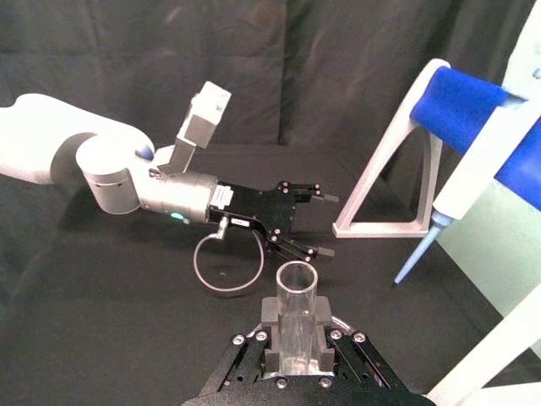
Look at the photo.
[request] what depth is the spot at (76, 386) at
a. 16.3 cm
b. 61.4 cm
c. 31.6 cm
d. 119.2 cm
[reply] c. 31.6 cm
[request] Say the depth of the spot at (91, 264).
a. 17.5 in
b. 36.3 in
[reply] a. 17.5 in
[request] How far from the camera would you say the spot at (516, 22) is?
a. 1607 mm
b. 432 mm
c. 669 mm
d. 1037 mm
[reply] c. 669 mm
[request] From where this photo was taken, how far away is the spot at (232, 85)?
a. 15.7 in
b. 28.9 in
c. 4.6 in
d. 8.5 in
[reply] b. 28.9 in
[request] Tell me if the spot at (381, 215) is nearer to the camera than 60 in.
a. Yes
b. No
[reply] a. Yes
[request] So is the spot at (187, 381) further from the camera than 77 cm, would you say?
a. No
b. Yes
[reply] a. No
